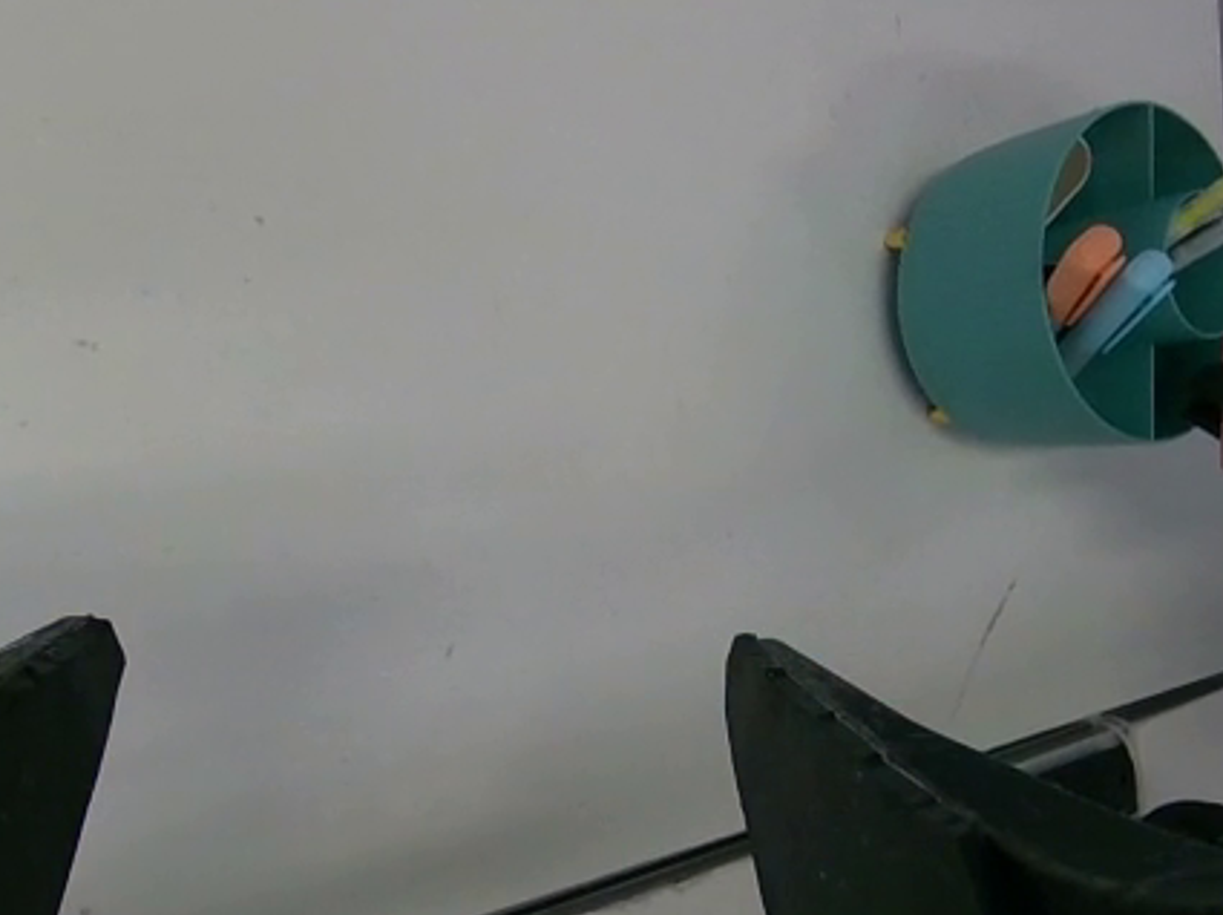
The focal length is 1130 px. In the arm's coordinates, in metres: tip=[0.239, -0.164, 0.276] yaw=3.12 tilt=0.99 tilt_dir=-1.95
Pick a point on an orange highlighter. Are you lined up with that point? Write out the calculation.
Orange highlighter: pixel (1089, 263)
Going straight down, the gripper lands at: (84, 582)
Offset right in the image: about 0.351 m
Offset up in the image: about 0.126 m
Image right, in the arm's axes = (cos(yaw), sin(yaw)) = (cos(3.12), sin(3.12)) = (-1.000, 0.022)
Image up, in the arm's axes = (-sin(yaw), cos(yaw)) = (-0.022, -1.000)
Move = offset right * image right + offset up * image up = 0.351 * (-1.000, 0.022) + 0.126 * (-0.022, -1.000) = (-0.354, -0.118) m
New position = tip + move = (0.239, -0.164) + (-0.354, -0.118) = (-0.115, -0.282) m
Length of the move = sqrt((-0.354)^2 + (-0.118)^2) = 0.373 m
Lined up (within 0.02 m)? 0.373 >= 0.02, so no
